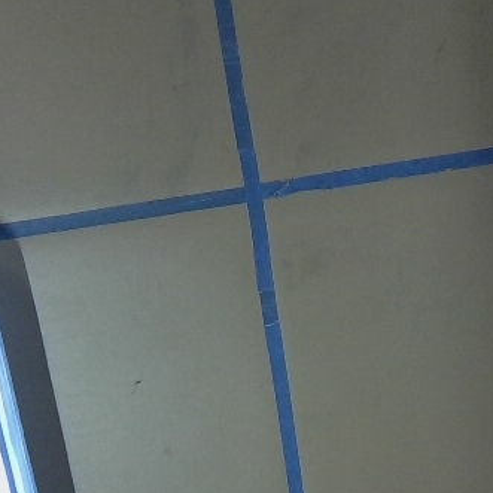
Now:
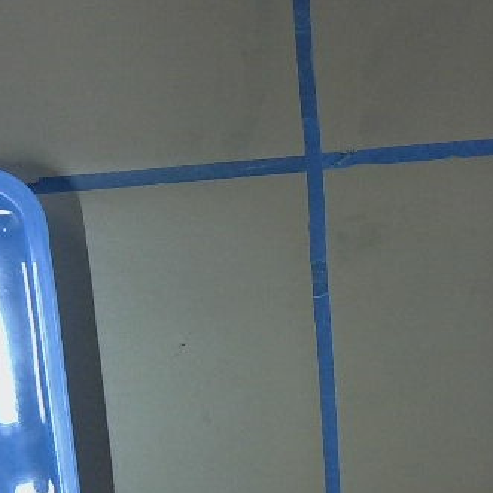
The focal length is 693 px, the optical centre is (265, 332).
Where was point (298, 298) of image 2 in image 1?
[249, 328]
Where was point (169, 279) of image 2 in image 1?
[118, 319]
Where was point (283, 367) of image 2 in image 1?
[240, 396]
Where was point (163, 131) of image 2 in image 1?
[98, 173]
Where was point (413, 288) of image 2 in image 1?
[361, 309]
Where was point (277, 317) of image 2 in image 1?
[230, 348]
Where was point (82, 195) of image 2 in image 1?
[22, 242]
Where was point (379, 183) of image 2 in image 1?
[320, 210]
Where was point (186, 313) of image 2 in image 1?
[139, 351]
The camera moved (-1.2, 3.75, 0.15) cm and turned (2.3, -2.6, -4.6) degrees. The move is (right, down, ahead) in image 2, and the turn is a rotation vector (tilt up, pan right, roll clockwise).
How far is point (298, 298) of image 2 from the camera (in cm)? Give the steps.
Match in image 1: (249, 328)
Lens distortion: small
Without the rotation = (249, 328) rotated by (-2.3, 2.6, 4.6) degrees = (280, 356)
Parallax in y = 356 − 298 = 58 px
Pixels from centre = 356 − 332 = 24 px
Depth = (focal length × move down − pixels from centre × move ahead) ÷ parallax = (693 × 3.75 − 24 × 0.15) ÷ 58 = (2598.75 − 3.6) ÷ 58 = 2595.15 ÷ 58 = 44.7 cm
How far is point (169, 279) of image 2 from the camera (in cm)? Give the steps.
Match in image 1: (118, 319)
Lens distortion: small
Without the rotation = (118, 319) rotated by (-2.3, 2.6, 4.6) degrees = (151, 336)
Parallax in y = 336 − 279 = 57 px
Pixels from centre = 336 − 332 = 4 px
Depth = (focal length × move down − pixels from centre × move ahead) ÷ parallax = (693 × 3.75 − 4 × 0.15) ÷ 57 = (2598.75 − 0.6) ÷ 57 = 2598.15 ÷ 57 = 45.6 cm
